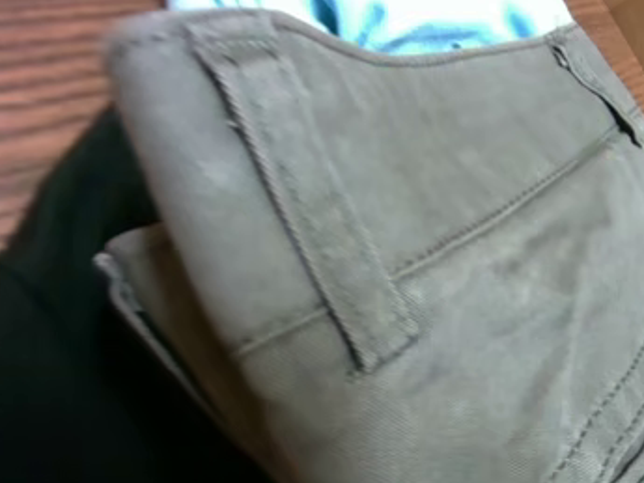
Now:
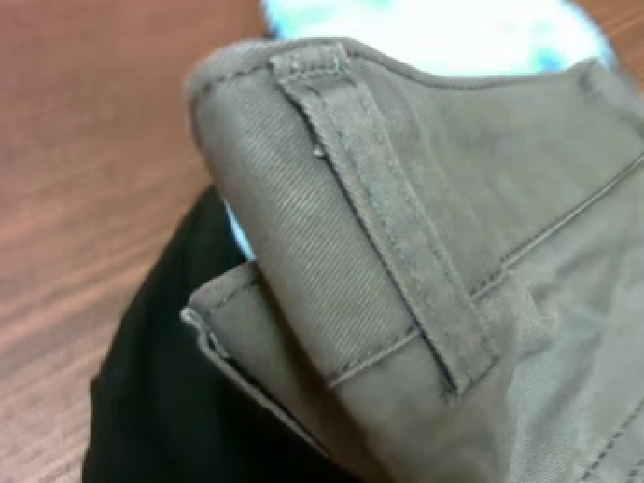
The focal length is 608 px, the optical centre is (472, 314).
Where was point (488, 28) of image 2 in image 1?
out of view
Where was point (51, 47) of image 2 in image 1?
out of view
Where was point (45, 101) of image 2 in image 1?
out of view
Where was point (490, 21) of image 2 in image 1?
out of view
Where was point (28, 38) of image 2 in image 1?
out of view
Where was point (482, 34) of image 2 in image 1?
out of view
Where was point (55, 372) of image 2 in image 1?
out of view
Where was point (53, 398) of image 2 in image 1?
out of view
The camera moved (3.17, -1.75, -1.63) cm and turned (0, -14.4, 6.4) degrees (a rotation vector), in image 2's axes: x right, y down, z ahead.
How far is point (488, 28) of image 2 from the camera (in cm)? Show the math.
Same point in image 1: out of view, so can't triangulate
Estimated depth ≈ 23.0 cm
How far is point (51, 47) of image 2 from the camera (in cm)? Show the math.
Same point in image 1: out of view, so can't triangulate
Estimated depth ≈ 18.0 cm
